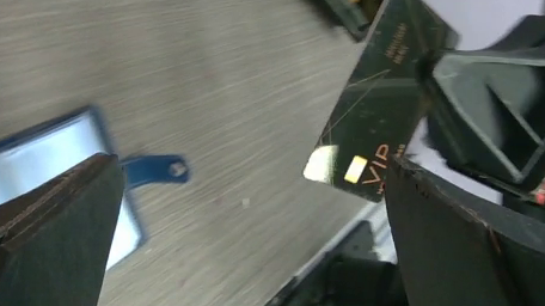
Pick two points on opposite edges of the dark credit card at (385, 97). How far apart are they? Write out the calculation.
True span ≈ 8.3 cm
Opposite edges: (342, 189), (428, 6)
Span in pixels = √((428 - 342)² + (189 - 6)²) = 202 px
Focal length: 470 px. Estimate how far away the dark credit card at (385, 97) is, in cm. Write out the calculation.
Depth = focal length · true span / span in pixels = 470 · 8.3 / 202 = 19.3 cm
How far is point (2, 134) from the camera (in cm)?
26.7
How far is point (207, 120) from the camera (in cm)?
39.6
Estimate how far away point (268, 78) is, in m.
0.468
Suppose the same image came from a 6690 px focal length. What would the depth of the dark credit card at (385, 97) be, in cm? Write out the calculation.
Depth = focal length · true span / span in pixels = 6690 · 8.3 / 202 = 274.9 cm
